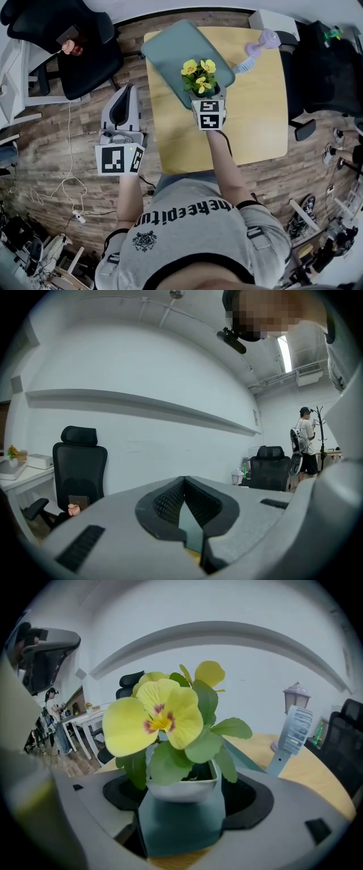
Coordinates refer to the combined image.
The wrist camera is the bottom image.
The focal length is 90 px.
Q: What's the depth to point (135, 651)?
A: 81.6 centimetres.
Q: distance from camera to point (252, 715)?
A: 75.1 centimetres.
Q: Distance between point (252, 715) and point (235, 685) please
A: 36.3 centimetres.
Q: Assess if point (235, 685) is at a larger distance from the camera than point (167, 668). Return a boolean.
A: False
